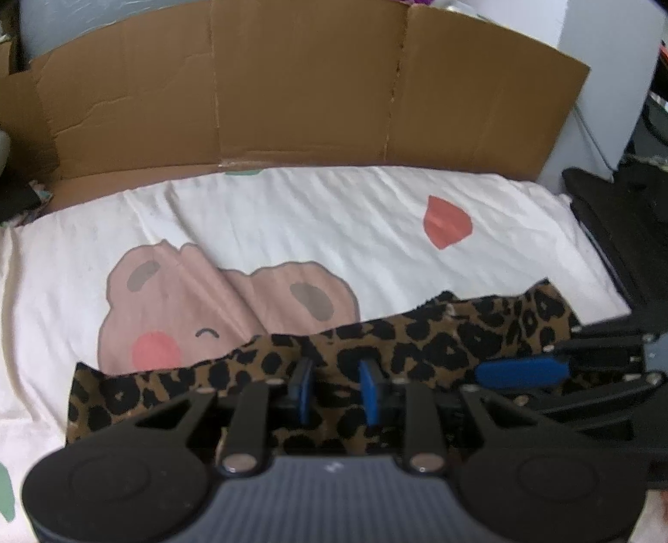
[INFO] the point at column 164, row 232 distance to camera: 251mm
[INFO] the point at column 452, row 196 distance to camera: 329mm
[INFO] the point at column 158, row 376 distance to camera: 163mm
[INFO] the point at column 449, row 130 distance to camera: 346mm
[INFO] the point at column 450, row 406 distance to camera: 84mm
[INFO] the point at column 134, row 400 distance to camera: 151mm
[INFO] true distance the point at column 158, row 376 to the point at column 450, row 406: 163mm
